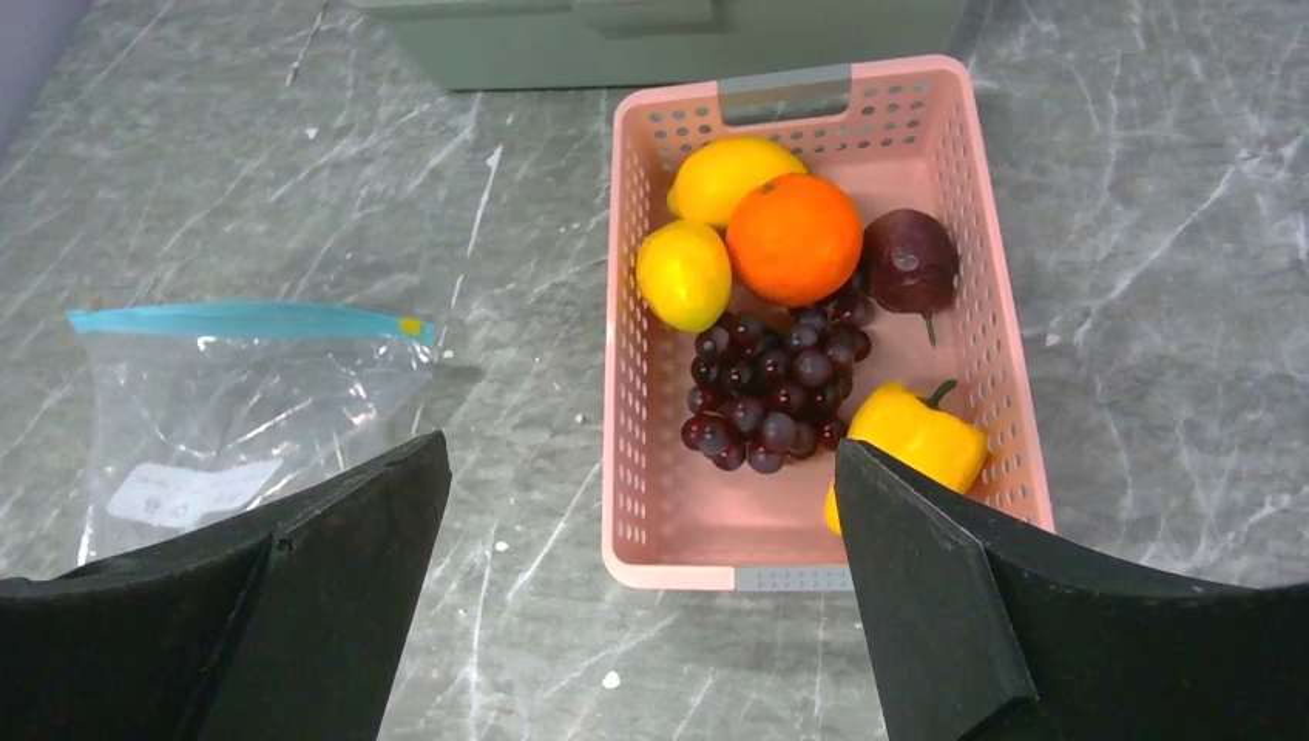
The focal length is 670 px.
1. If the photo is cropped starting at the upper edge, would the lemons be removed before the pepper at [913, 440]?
Yes
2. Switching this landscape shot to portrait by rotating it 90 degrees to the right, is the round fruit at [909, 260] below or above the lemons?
Below
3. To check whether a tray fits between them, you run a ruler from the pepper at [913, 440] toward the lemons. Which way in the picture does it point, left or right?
Left
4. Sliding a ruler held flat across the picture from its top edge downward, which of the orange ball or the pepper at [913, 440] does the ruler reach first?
The orange ball
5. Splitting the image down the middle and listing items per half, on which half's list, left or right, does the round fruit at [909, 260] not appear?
Left
